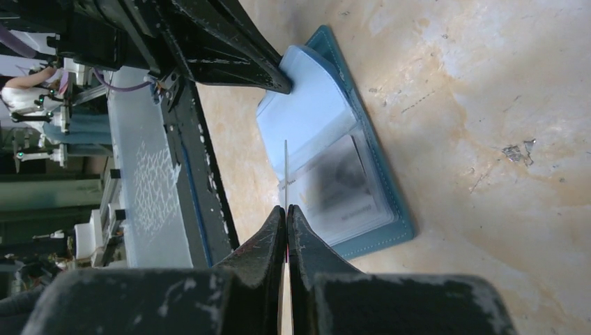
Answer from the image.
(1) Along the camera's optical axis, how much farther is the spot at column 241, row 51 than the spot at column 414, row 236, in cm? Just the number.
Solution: 4
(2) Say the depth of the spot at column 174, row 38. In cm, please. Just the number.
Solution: 20
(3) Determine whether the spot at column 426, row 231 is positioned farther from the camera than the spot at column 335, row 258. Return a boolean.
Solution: True
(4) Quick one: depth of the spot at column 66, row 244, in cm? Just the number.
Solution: 95
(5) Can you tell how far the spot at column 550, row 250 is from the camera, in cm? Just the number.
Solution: 12
